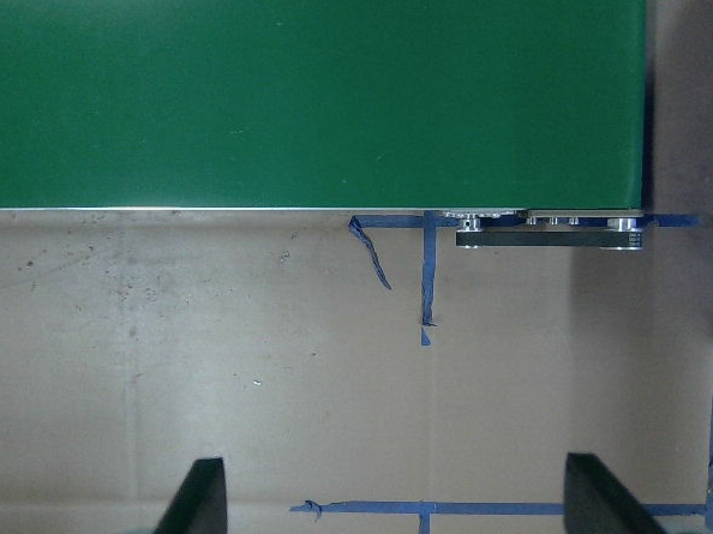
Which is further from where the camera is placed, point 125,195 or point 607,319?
point 607,319

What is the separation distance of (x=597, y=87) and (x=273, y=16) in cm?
22.2

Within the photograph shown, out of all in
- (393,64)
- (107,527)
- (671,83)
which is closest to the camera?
(393,64)

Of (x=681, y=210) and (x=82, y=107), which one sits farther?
(x=681, y=210)

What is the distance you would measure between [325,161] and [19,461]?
36.7cm

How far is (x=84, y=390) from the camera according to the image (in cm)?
46.4

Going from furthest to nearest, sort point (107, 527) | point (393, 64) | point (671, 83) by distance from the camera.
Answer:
1. point (107, 527)
2. point (671, 83)
3. point (393, 64)

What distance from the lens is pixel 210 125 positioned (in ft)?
1.245

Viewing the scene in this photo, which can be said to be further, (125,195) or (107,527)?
(107,527)

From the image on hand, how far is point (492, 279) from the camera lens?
453 millimetres

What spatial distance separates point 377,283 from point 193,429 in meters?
0.196

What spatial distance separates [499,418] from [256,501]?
21.5cm

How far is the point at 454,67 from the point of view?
0.374 metres

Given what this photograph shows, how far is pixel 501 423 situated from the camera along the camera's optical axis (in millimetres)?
461

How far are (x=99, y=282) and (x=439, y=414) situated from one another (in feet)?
0.988

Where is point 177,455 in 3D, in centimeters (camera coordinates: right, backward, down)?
(-15.1, -46.7, 15.8)

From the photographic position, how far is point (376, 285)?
45.4cm

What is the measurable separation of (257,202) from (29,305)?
23.1 cm

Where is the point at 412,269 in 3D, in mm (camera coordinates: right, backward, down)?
(45, -453, 2)

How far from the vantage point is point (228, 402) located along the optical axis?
0.463 meters

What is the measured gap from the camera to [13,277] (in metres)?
0.458

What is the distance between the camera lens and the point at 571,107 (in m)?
0.375

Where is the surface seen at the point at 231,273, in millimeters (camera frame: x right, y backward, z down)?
(-103, -455, 5)
